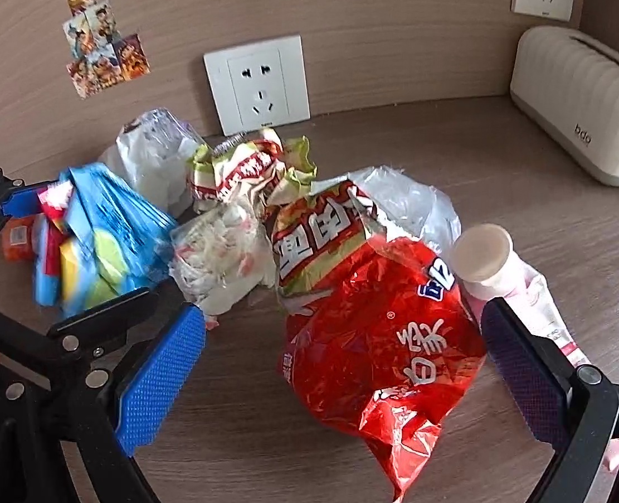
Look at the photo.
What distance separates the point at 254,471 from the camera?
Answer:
About 133mm from the camera.
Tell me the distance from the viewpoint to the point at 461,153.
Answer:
Around 253mm.
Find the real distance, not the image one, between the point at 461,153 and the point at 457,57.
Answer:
The distance is about 114mm.
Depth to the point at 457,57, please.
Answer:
That's 275mm.
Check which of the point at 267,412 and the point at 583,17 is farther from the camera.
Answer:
It would be the point at 583,17.
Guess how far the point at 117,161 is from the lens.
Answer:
Maybe 230mm.
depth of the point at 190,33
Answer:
It's 236mm away.
